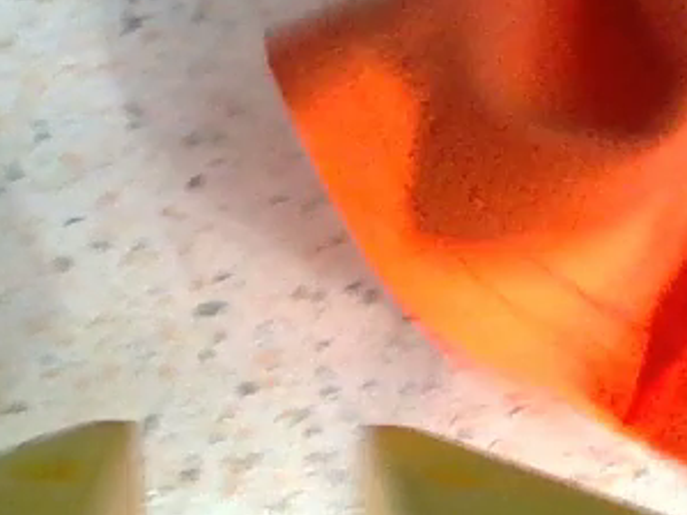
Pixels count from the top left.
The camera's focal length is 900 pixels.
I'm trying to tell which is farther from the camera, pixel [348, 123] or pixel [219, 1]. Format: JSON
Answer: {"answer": "pixel [219, 1]"}
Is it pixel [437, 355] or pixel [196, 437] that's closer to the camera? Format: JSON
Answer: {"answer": "pixel [196, 437]"}
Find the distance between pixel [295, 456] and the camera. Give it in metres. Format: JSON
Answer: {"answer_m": 0.147}
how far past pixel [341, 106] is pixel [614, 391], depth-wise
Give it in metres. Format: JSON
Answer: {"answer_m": 0.034}
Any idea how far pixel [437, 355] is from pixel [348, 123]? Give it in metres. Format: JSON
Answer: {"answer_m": 0.055}
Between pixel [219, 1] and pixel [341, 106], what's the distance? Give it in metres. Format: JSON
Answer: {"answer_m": 0.037}
